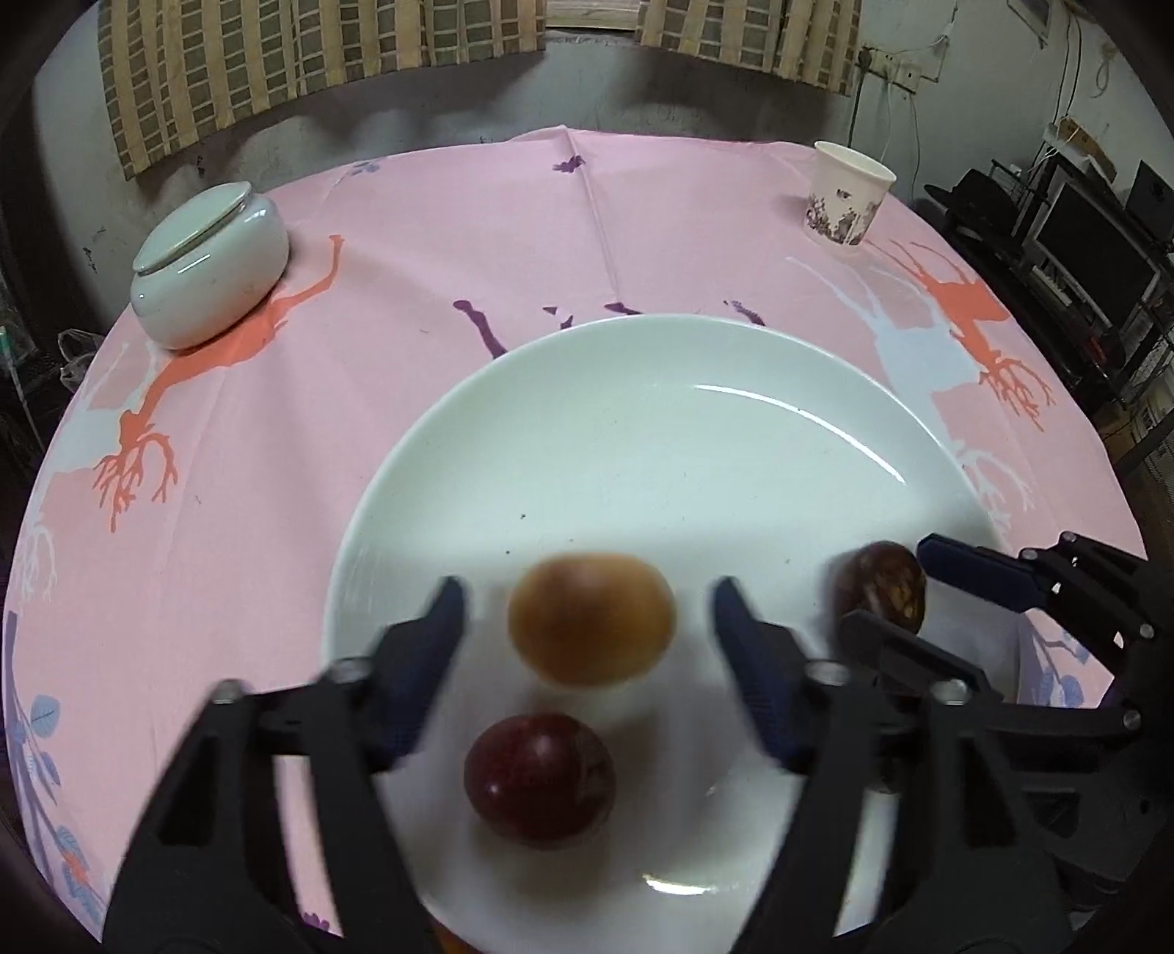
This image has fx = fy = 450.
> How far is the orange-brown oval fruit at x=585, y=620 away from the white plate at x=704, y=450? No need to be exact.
98 mm
